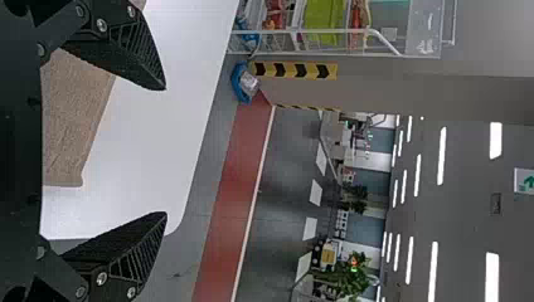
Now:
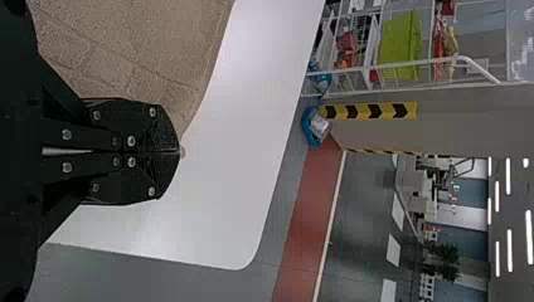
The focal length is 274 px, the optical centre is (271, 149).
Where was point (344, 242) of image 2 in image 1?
[272, 188]
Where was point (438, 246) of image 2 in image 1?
[353, 186]
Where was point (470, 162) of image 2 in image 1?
[383, 115]
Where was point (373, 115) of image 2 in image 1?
[299, 74]
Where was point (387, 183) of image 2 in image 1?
[313, 133]
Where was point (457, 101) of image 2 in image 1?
[370, 66]
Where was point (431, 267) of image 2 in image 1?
[346, 204]
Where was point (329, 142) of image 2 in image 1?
[258, 98]
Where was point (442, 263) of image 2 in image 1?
[355, 200]
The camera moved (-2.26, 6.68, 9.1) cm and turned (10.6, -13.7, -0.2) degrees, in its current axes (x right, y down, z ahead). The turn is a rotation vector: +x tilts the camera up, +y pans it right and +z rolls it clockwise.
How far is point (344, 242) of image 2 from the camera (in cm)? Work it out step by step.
Same point in image 1: (272, 188)
Lens distortion: small
Corrected for the turn = (272, 188) rotated by (-10.6, 13.7, 0.2) degrees = (340, 244)
Parallax in x = 340 - 344 = -4 px, too small to triangulate
Depth ≈ 335.4 cm
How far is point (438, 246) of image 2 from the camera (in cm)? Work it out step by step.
Same point in image 1: (353, 186)
Lens distortion: small
Corrected for the turn = (353, 186) rotated by (-10.6, 13.7, 0.2) degrees = (438, 248)
Parallax in y = 248 - 246 = 2 px, too small to triangulate
Depth ≈ 1204.3 cm
